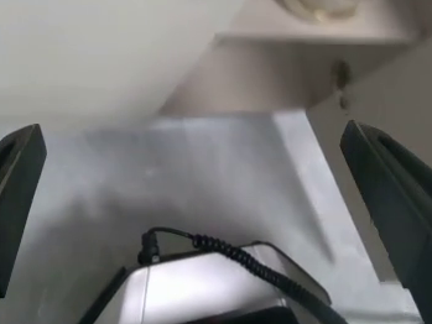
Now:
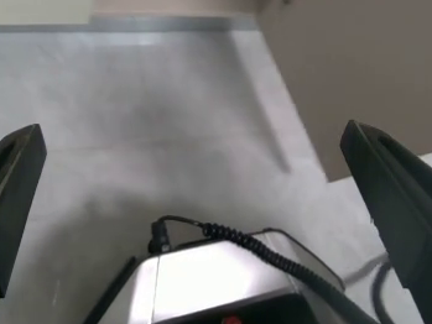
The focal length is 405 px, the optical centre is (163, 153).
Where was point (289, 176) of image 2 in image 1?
[334, 264]
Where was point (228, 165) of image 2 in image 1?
hidden
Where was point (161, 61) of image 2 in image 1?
[208, 149]
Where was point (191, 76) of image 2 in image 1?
[237, 163]
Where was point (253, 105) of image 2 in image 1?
[297, 191]
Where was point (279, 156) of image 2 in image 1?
[323, 242]
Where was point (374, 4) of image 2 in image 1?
out of view
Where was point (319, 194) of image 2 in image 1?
[363, 280]
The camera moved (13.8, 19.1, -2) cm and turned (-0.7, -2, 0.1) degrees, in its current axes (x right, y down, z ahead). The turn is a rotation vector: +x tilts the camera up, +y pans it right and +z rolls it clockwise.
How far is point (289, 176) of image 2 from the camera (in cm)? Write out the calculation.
In image 1: (334, 264)
Lens distortion: small
Corrected for the turn = (334, 264) rotated by (0.7, 2, -0.1) degrees = (351, 260)
Shift in y = 260 - 176 = 84 px
Pixels from centre = 260 - 153 = 107 px
Depth = (focal length · move down - pixels from centre · move ahead) / shift = (405 · 19.1 - 107 · (-2)) / 84 = (7735.5 - (-214)) / 84 = 7949.5 / 84 = 94.6 cm
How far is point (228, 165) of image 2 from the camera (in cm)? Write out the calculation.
In image 1: hidden, so can't triangulate
Estimated depth ≈ 91.0 cm
